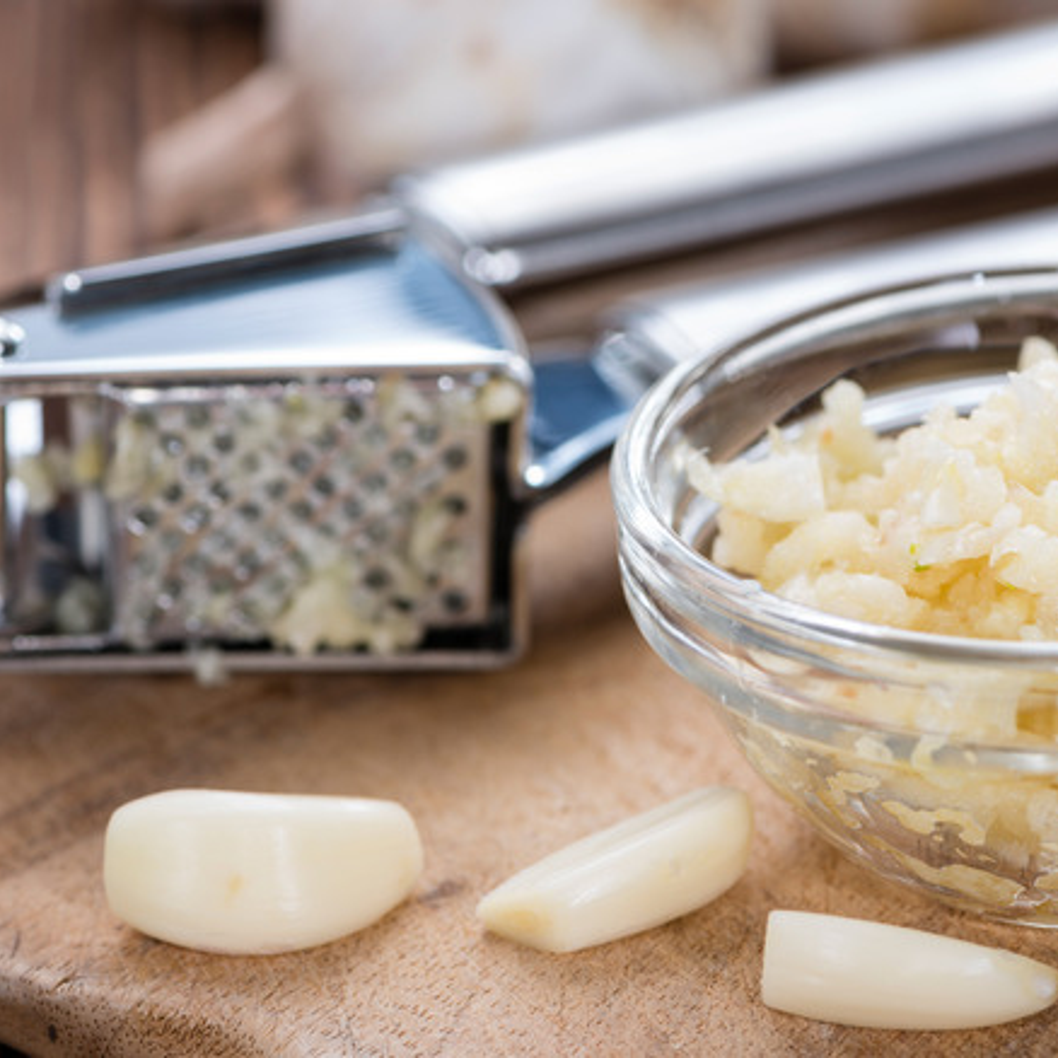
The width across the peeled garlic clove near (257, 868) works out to 0.5 inches.
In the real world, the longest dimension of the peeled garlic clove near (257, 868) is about 1.0 inches.
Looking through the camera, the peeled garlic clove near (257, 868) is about 10.8 inches away.
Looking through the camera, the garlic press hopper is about 12.4 inches away.
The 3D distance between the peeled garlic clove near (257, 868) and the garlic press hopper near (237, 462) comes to 2.1 inches.
